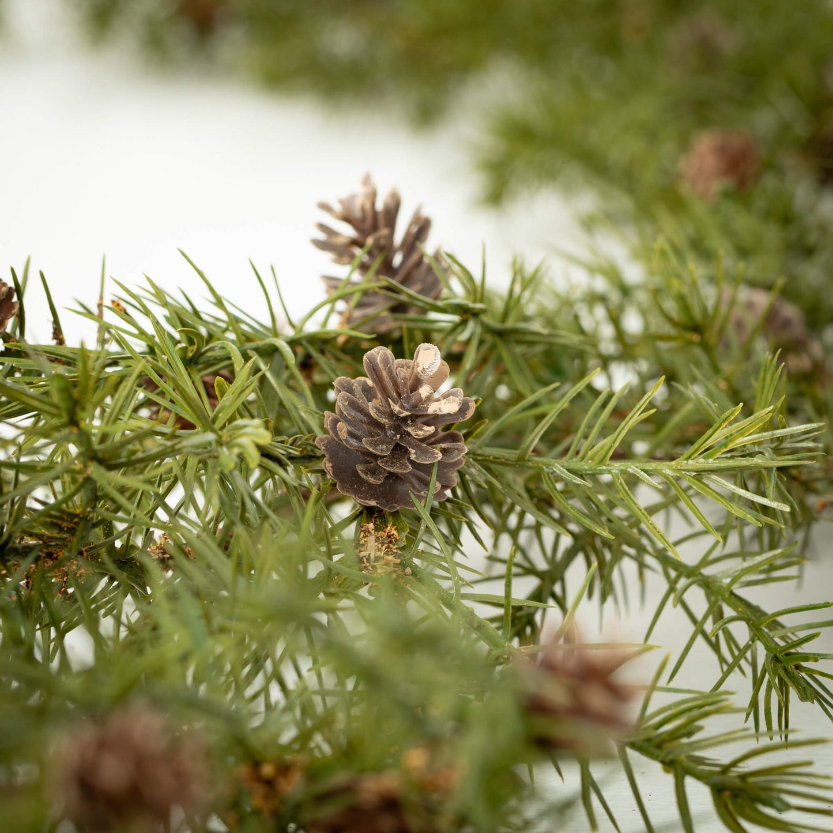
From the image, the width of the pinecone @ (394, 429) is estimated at 2.9 cm.
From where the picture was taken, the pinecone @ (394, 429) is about 24.7 cm away.
